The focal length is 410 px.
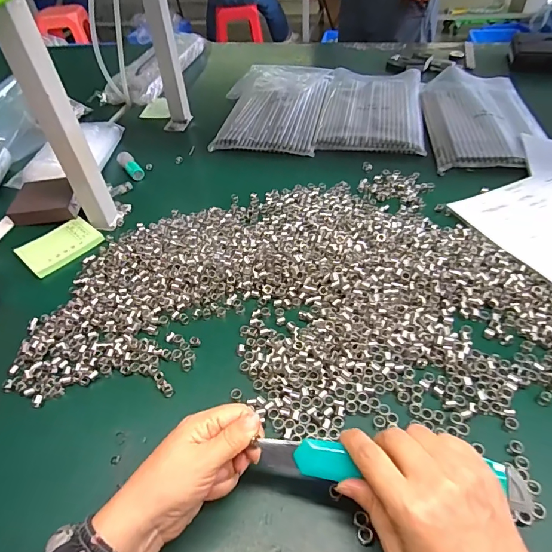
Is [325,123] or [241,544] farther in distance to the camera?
[325,123]

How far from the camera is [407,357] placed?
395 millimetres

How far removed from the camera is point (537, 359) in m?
0.39

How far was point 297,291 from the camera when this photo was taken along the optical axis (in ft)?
1.53

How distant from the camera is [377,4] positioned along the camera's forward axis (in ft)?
4.54

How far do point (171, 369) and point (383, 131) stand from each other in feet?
1.80

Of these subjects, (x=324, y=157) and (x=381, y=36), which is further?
(x=381, y=36)

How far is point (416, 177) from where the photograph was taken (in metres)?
0.62

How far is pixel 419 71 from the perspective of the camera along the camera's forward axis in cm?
90.4

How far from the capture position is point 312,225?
21.68 inches

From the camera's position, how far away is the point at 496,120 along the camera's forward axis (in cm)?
70.5

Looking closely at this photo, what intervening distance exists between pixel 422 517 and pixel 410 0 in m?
1.50

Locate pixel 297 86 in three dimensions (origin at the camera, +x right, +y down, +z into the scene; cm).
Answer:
(4.4, -39.2, 84.1)

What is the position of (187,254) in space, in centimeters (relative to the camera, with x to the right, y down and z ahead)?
(-10.8, -2.6, 49.8)

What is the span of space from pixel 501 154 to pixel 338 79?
40.1cm

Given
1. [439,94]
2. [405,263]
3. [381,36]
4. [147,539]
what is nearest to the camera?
[147,539]

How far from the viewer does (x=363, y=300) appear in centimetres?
43.9

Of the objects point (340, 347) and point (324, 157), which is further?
point (324, 157)

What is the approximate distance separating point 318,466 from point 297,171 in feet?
1.70

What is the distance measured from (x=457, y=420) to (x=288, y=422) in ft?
0.48

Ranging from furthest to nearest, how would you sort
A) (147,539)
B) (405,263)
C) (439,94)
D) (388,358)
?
(439,94)
(405,263)
(388,358)
(147,539)

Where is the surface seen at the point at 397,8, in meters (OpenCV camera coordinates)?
(0.401, -0.881, 1.337)

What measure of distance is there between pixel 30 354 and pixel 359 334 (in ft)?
1.13
